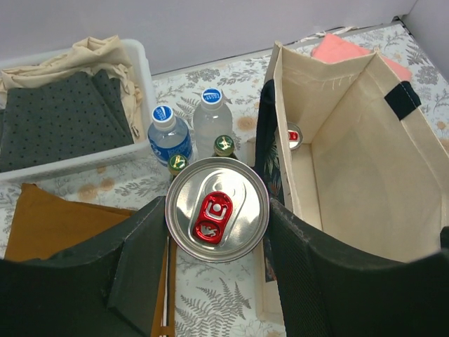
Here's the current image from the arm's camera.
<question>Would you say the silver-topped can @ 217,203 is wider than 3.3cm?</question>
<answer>yes</answer>
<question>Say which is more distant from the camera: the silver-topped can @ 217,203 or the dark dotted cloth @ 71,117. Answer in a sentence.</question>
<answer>I think the dark dotted cloth.</answer>
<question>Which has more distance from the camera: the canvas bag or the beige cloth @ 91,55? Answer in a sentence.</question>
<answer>The beige cloth is further away.</answer>
